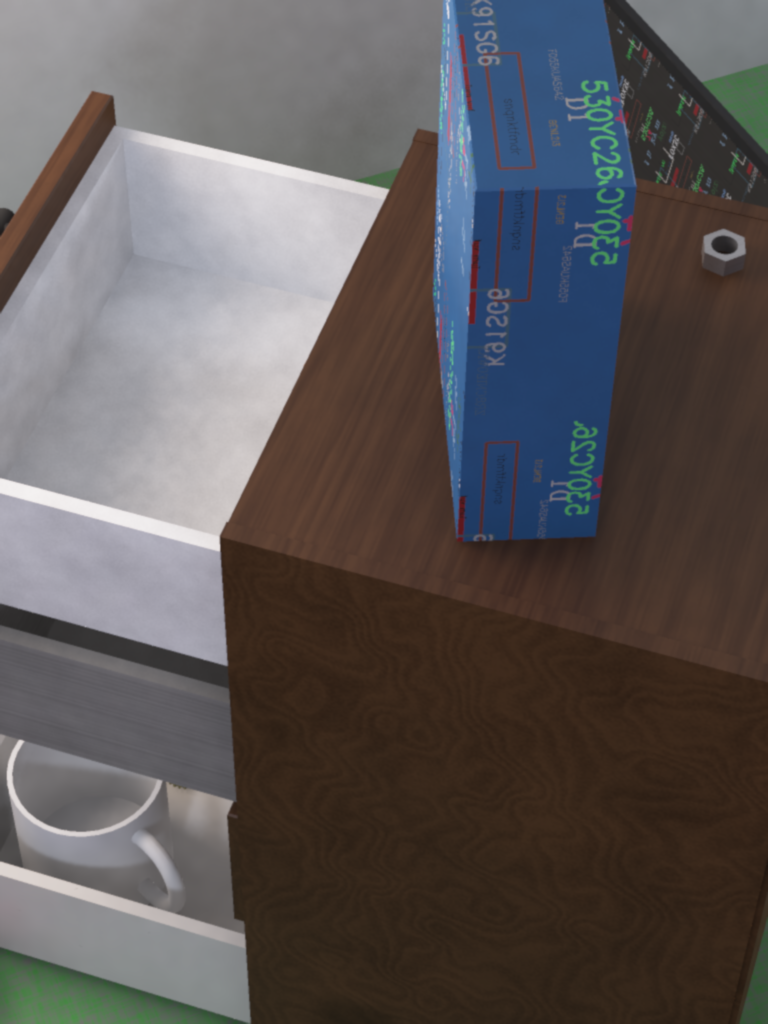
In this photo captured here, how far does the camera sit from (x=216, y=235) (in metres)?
1.31

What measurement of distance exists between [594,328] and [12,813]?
668 millimetres

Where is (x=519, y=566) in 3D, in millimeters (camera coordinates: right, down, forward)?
(58, 23, 1058)

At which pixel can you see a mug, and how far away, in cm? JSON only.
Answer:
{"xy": [93, 806], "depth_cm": 151.6}

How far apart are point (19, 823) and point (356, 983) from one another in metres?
0.23

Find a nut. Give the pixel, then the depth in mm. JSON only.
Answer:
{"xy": [725, 245], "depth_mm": 1180}

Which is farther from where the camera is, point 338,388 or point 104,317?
point 104,317

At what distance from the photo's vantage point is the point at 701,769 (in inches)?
42.47

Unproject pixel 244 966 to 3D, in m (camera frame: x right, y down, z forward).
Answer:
(-0.078, 0.253, 1.381)

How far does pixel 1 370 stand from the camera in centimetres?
119.2

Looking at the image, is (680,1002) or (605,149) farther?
(680,1002)

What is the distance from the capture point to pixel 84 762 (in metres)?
1.49

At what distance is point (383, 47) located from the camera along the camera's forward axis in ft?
5.96

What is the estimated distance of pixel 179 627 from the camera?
1.16 meters

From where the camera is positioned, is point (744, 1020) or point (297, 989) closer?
point (297, 989)

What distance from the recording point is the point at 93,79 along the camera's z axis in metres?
1.73

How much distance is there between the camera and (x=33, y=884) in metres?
1.39

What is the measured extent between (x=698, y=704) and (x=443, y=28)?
0.995 feet

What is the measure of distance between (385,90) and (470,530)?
85.4 cm
